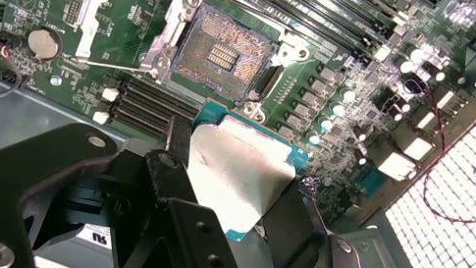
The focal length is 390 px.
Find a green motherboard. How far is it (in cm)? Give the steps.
Pixel: (311, 45)
Edge pixels: (26, 87), (462, 87)
Size in pixels = 462 − 26 = 436 px
Physical size ≈ 31.6 cm
Distance from the camera = focal length × physical size / size in pixels = 390 × 31.6 / 436 = 28.3 cm
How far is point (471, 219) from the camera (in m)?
0.231
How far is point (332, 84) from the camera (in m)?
0.279
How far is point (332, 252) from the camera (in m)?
0.114
